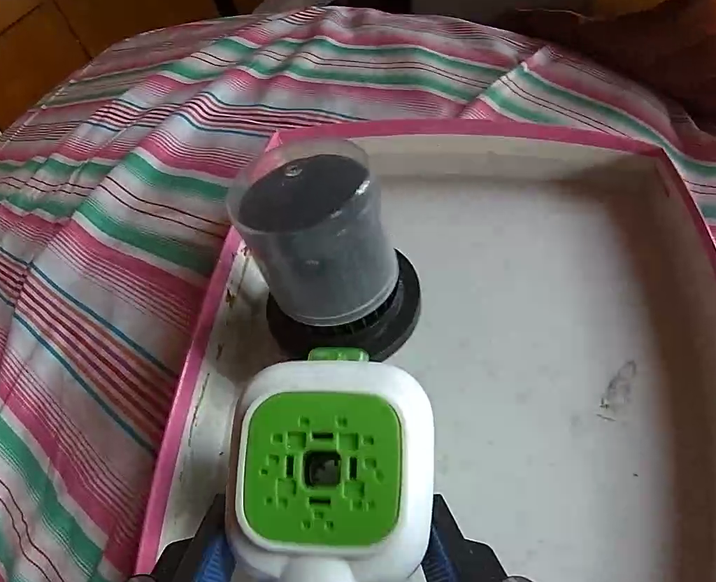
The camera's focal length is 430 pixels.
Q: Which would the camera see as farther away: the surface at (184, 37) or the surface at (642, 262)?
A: The surface at (184, 37).
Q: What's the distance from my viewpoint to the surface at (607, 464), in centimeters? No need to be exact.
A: Approximately 12 cm.
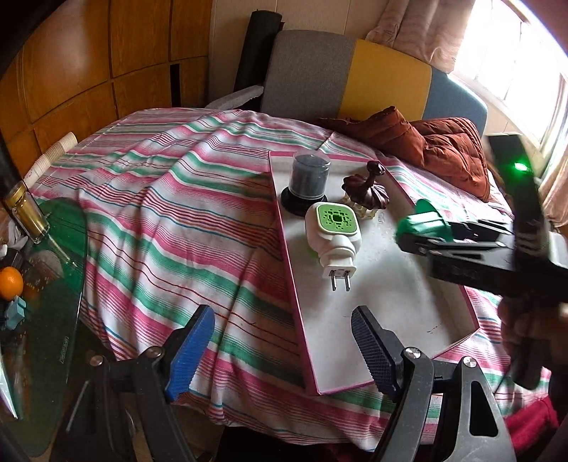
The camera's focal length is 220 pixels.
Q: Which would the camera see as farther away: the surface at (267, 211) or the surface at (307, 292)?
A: The surface at (267, 211).
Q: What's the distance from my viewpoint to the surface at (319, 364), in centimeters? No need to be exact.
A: Approximately 15 cm.
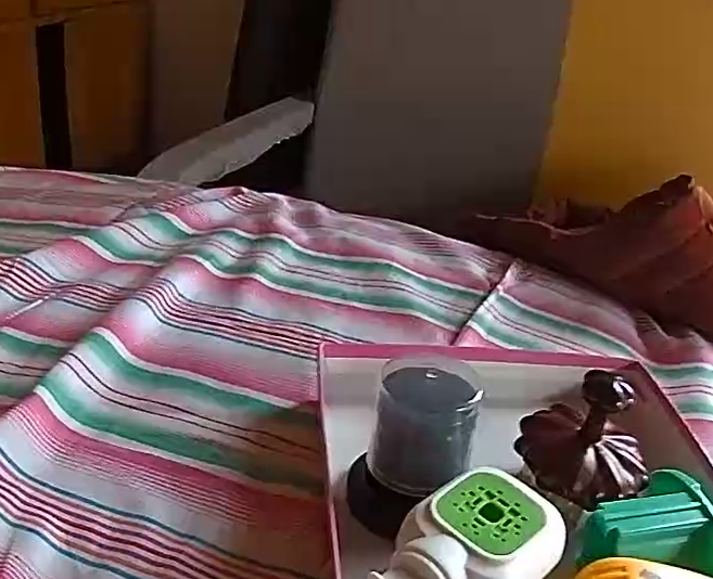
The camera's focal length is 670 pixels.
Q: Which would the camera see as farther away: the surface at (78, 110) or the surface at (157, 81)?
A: The surface at (157, 81).
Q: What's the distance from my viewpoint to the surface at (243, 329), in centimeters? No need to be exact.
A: Approximately 41 cm.
